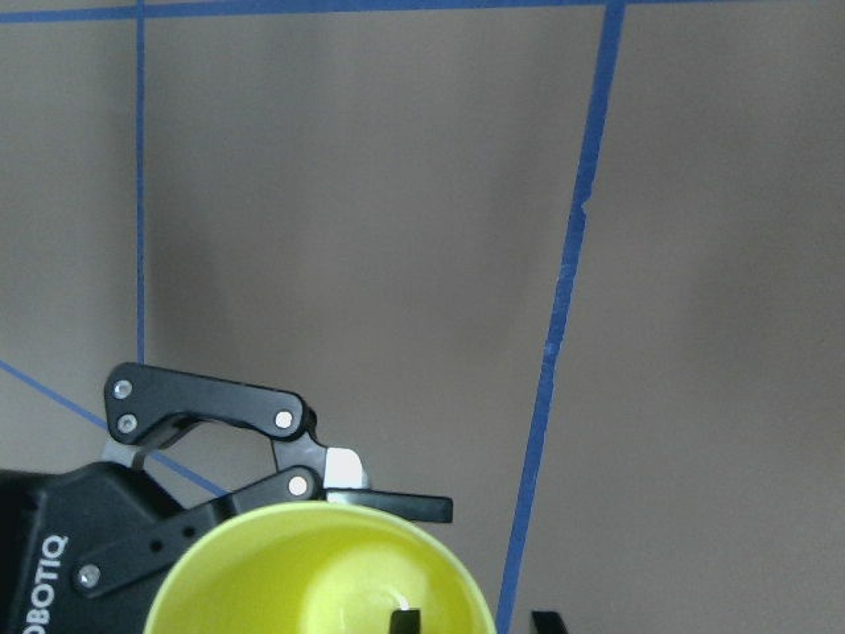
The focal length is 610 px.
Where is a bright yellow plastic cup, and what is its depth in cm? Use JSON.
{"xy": [300, 567], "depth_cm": 17.2}
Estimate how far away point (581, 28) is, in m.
0.310
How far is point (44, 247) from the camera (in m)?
0.650
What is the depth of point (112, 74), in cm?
53.5
